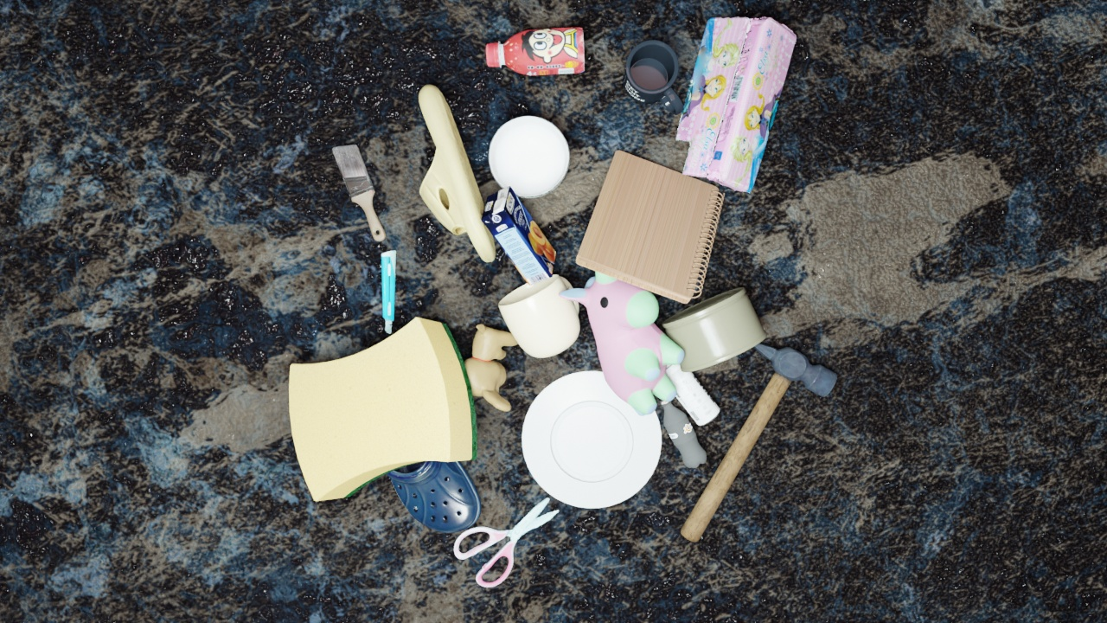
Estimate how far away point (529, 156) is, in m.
1.095
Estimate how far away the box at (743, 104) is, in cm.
112.7
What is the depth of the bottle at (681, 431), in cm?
116.4
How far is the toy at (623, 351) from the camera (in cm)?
110.6
